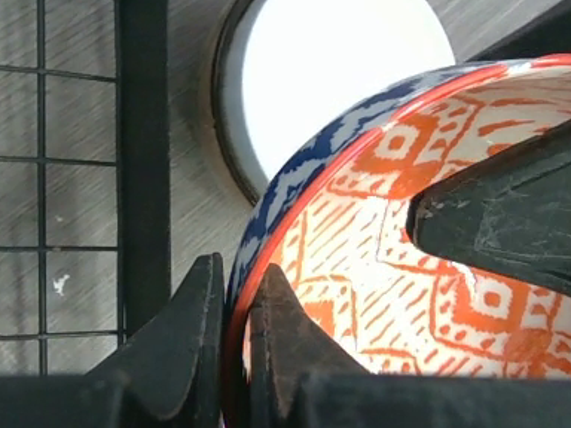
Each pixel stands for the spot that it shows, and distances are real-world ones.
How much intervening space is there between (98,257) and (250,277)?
178mm

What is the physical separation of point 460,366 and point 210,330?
0.098m

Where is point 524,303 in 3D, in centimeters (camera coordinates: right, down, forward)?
(6.2, 2.4, 17.4)

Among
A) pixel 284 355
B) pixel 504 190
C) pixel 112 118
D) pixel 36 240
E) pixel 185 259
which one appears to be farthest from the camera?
pixel 185 259

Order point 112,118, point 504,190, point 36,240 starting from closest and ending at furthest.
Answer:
point 504,190, point 36,240, point 112,118

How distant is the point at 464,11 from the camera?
417 mm

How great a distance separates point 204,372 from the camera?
0.091 m

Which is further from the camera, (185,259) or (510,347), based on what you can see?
(185,259)

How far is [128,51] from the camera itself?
0.863 ft

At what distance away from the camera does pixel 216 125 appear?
0.252m

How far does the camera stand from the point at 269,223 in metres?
0.112

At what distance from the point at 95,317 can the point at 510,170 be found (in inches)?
8.02

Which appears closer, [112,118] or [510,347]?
[510,347]

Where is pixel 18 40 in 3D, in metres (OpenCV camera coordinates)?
(-0.114, -0.074, 0.263)

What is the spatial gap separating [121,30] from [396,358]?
0.180 metres

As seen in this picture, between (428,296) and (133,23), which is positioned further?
(133,23)

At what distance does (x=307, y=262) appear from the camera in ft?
0.502

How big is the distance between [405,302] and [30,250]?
158 millimetres

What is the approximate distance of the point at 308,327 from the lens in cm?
10.0

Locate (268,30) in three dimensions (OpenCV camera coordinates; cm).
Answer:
(-0.7, -7.1, 24.6)

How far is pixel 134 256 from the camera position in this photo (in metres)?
0.264

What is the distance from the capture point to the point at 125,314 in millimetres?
274

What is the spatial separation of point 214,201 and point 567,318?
18.7 centimetres
